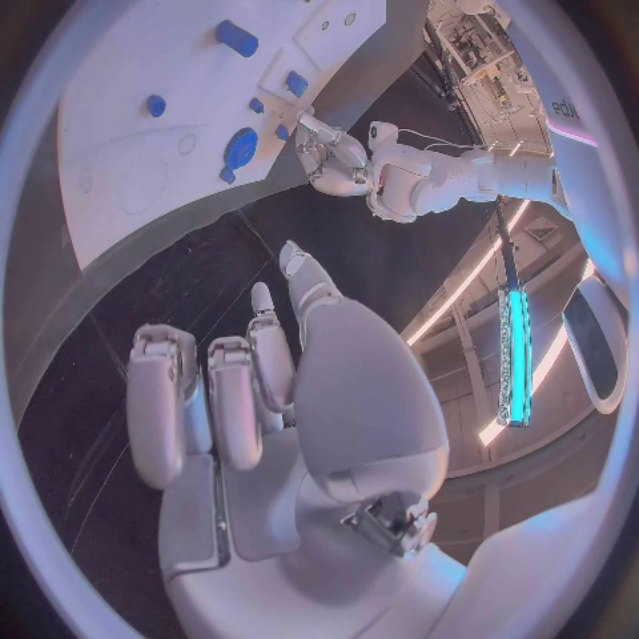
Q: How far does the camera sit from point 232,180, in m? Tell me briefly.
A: Point 232,180 has a depth from the camera of 0.245 metres.
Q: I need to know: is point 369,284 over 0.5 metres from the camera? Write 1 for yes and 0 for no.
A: 1
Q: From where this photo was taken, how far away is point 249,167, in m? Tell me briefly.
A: The distance between the lens and point 249,167 is 0.294 metres.
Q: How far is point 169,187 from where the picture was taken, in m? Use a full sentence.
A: From where the picture was taken, point 169,187 is about 0.159 metres away.
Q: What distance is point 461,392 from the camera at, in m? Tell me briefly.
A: The picture puts point 461,392 at a depth of 2.098 metres.
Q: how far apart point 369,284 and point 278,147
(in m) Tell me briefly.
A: From point 369,284 to point 278,147 it is 0.969 metres.
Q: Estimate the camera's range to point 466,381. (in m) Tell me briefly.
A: From the lens, point 466,381 is about 2.089 metres away.
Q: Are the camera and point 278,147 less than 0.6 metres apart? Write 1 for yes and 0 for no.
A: 1
